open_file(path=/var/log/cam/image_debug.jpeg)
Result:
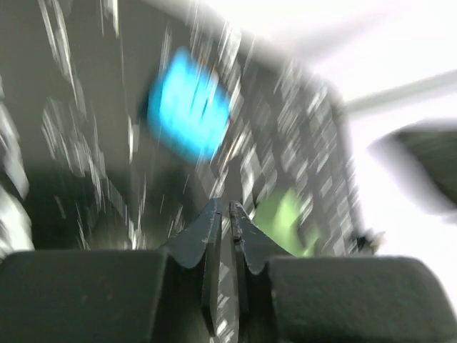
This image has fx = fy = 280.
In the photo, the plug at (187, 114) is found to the left of the gripper.
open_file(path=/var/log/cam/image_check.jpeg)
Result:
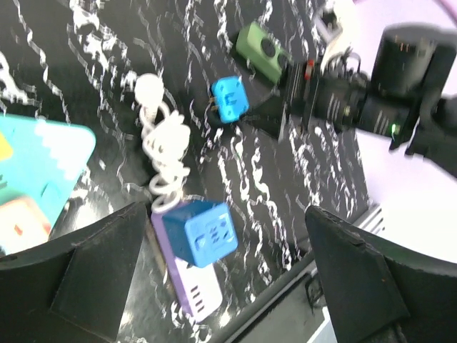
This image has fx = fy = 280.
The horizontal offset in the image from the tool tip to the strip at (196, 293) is 0.042 m to the left.
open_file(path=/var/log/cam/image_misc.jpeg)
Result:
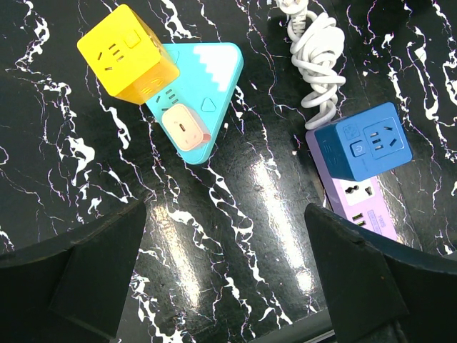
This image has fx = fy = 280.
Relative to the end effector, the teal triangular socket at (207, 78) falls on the left.
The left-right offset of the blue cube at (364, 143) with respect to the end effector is 0.124 m to the right.
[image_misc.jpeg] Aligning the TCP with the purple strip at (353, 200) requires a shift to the right.
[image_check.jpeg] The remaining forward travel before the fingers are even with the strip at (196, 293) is 0.036 m.
